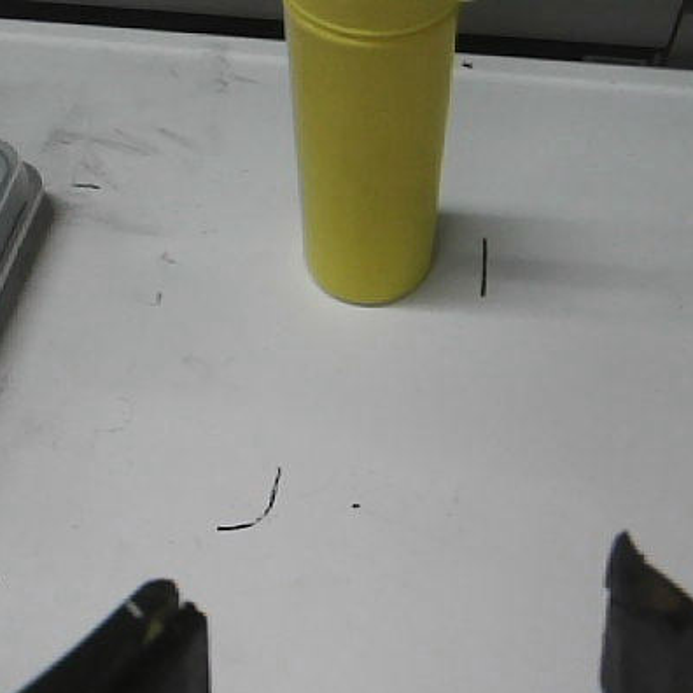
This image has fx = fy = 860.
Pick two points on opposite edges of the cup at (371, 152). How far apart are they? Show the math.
Physical size ≈ 5.7 cm
Edge pixels: (298, 152), (441, 152)
Size in the image = 441 - 298 = 143 px
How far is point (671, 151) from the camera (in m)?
0.478
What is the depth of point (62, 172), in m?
0.454
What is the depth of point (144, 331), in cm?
40.0
